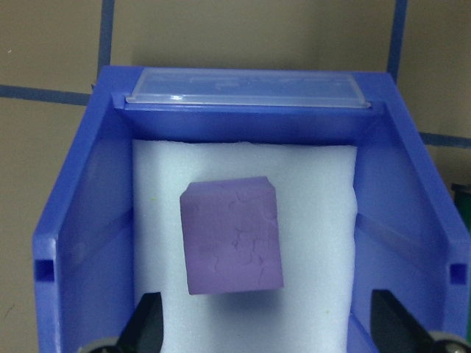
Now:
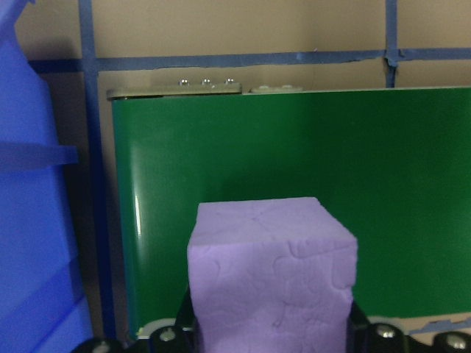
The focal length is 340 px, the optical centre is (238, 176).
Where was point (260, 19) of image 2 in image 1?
out of view
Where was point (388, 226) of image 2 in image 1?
out of view
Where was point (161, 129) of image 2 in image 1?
out of view
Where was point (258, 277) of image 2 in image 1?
moved
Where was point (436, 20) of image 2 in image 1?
out of view
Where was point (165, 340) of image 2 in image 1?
on the gripper
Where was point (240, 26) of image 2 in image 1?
out of view
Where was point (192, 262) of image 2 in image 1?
moved
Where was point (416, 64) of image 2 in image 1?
out of view
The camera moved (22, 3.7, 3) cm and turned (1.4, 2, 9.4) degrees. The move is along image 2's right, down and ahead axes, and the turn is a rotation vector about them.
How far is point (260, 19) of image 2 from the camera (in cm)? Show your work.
Match in image 1: out of view, so can't triangulate
Depth ≈ 26.7 cm
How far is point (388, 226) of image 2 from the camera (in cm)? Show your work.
Match in image 1: out of view, so can't triangulate
Depth ≈ 21.7 cm
